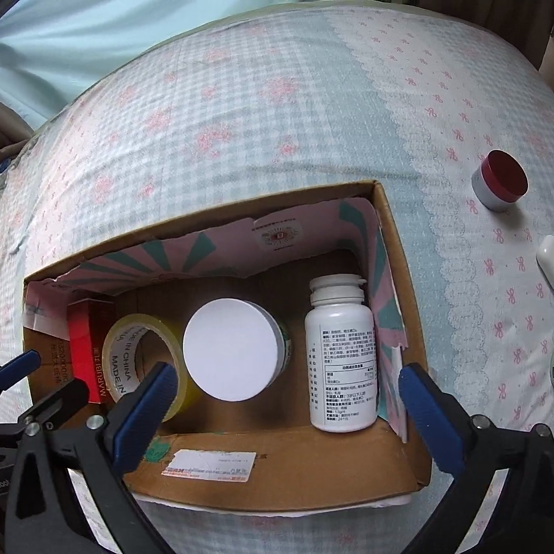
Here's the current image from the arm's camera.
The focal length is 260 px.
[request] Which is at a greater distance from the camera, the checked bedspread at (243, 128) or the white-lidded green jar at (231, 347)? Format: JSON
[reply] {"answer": "checked bedspread"}
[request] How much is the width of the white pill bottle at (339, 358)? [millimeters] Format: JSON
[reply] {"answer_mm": 46}
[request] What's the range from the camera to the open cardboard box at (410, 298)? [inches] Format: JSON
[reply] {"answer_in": 4}
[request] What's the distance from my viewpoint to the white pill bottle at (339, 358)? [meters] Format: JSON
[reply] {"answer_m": 0.16}
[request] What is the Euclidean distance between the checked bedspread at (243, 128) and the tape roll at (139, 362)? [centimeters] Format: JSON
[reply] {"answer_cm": 27}
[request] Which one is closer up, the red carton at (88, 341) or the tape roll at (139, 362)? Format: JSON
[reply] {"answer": "red carton"}
